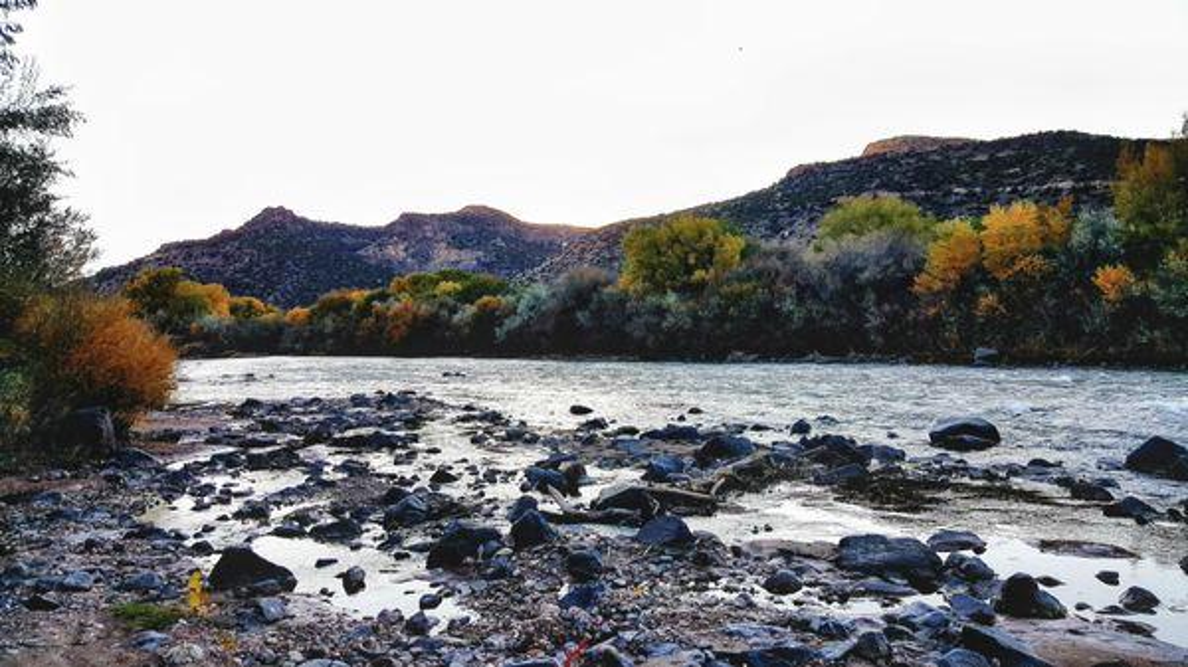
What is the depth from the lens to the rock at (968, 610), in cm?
486.7
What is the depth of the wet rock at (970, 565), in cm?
569.3
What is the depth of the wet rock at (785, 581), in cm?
543.8
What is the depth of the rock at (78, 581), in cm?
557.4
